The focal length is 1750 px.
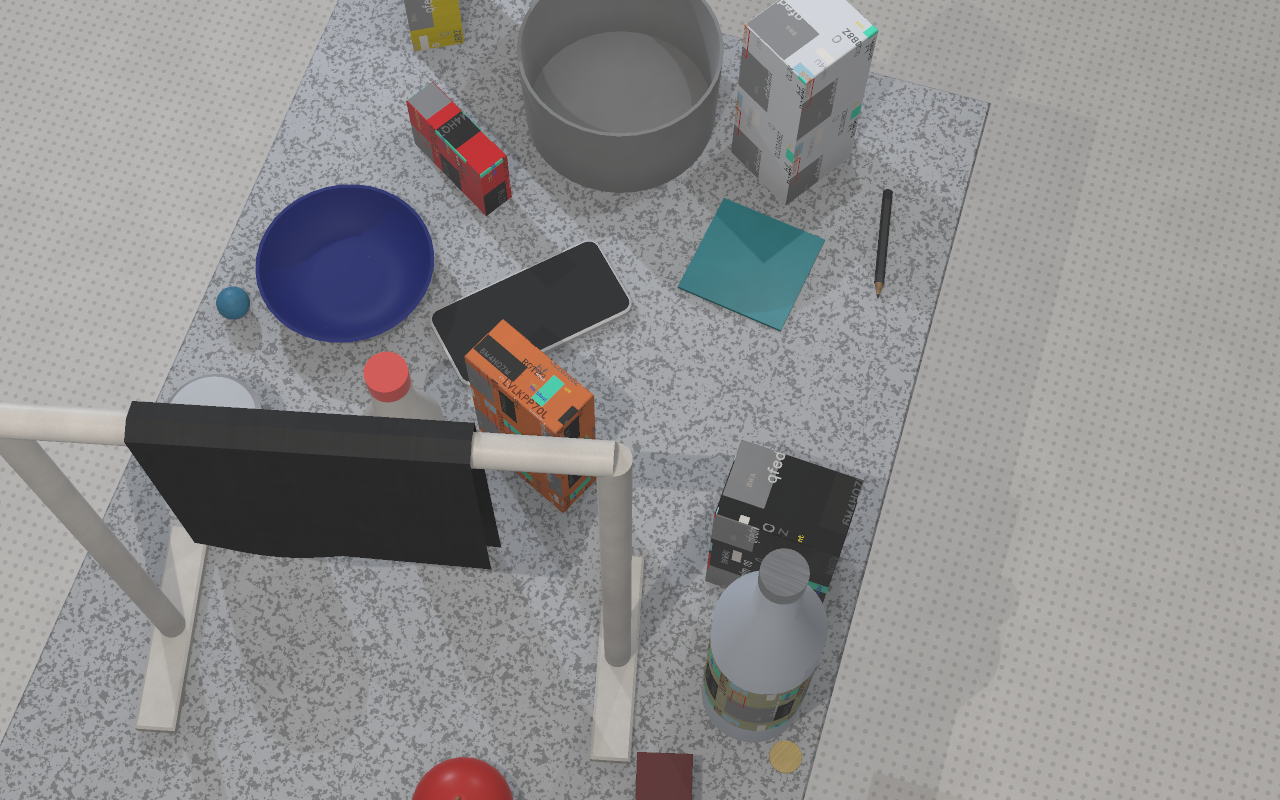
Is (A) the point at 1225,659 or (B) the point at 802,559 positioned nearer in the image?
(B) the point at 802,559

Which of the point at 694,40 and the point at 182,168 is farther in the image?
the point at 182,168

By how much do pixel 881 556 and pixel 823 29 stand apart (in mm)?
1130

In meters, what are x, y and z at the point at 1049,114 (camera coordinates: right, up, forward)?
(0.610, 0.425, 2.610)

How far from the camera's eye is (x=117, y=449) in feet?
7.839

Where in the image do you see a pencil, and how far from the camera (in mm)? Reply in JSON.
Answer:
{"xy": [883, 240], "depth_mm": 1469}

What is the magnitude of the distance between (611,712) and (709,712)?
73 mm

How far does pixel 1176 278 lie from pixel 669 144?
51.13 inches

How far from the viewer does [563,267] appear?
1456 millimetres

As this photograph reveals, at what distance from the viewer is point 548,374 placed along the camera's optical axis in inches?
48.92

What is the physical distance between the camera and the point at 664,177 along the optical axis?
148.8cm

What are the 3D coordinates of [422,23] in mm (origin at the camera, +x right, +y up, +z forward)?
(-188, 325, 1513)

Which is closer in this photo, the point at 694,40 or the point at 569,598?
the point at 569,598

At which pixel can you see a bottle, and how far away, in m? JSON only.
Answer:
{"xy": [763, 649], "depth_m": 1.118}

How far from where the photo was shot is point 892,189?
1.497 m

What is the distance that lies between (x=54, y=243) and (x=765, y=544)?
1613 millimetres

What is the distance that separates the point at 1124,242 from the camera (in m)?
2.526

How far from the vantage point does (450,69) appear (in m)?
1.542

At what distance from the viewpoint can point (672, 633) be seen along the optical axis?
1.343 meters
